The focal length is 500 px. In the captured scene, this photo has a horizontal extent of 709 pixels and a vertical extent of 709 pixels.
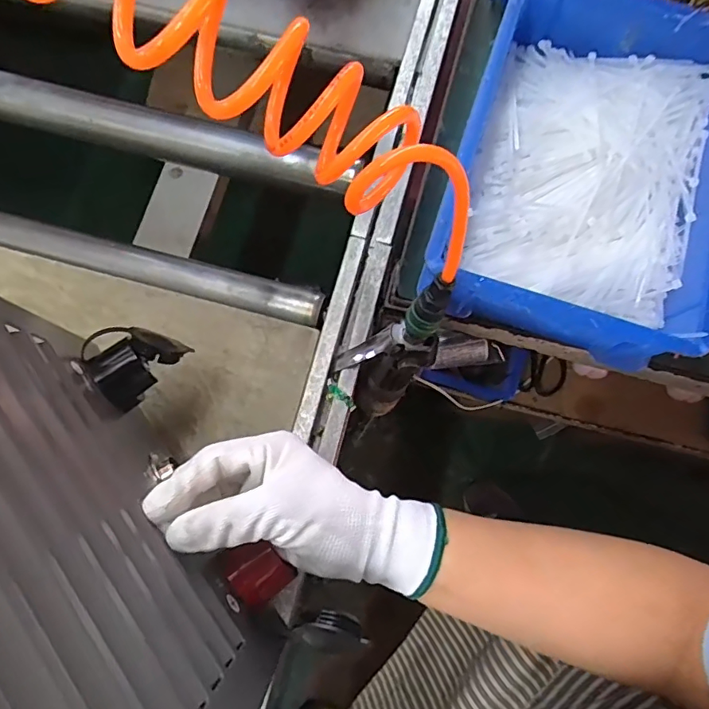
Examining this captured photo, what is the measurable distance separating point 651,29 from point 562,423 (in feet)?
1.856

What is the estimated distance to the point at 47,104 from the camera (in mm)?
516

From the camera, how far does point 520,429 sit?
1206 millimetres

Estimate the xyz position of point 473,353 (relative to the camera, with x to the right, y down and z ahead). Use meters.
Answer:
(0.171, -0.001, 0.712)

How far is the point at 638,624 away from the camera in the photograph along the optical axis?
0.277 meters

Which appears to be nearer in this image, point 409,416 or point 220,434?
point 220,434

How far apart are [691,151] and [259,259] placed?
98.5 cm

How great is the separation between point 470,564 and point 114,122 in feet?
1.734

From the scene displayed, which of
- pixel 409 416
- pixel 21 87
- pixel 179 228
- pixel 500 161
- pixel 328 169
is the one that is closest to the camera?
pixel 328 169

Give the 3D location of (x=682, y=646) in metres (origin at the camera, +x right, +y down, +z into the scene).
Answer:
(0.178, 0.159, 0.270)

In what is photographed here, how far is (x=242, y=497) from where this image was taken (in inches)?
10.89

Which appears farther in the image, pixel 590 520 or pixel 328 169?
pixel 590 520

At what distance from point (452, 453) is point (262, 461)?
3.009 ft

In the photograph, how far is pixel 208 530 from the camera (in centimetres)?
26.5

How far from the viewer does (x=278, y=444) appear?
30.2cm

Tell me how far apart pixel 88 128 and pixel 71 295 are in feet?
0.644

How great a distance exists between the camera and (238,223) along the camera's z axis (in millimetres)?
1212

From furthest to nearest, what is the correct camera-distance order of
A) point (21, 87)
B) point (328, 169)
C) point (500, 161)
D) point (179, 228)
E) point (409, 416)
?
point (409, 416) > point (179, 228) > point (21, 87) > point (500, 161) > point (328, 169)

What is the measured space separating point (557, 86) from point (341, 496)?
1.329ft

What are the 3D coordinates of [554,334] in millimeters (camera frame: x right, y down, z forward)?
(163, -16, 404)

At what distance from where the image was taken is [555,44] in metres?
0.459

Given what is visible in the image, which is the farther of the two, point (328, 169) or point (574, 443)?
point (574, 443)

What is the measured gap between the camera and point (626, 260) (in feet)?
1.274
